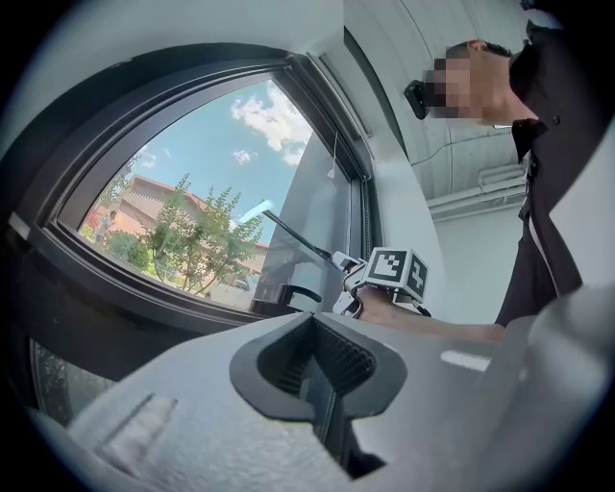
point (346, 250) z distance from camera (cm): 60.5
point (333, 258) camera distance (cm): 34.1
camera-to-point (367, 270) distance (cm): 22.1
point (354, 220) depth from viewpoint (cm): 65.1
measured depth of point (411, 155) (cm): 121.2
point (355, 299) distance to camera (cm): 23.2
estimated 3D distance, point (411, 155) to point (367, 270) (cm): 171.1
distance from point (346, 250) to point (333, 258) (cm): 28.2
